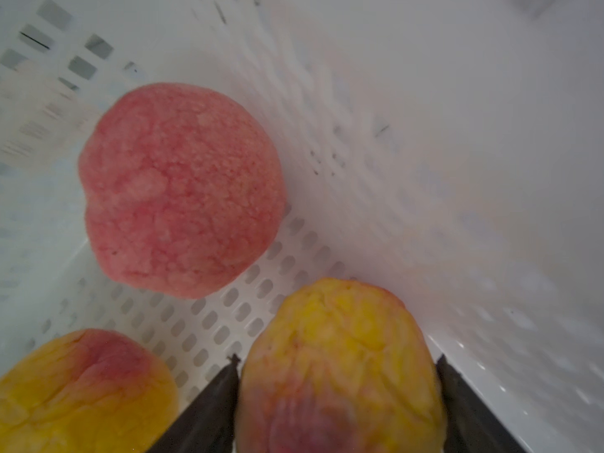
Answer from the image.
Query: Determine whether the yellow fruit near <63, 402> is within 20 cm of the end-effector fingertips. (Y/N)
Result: Y
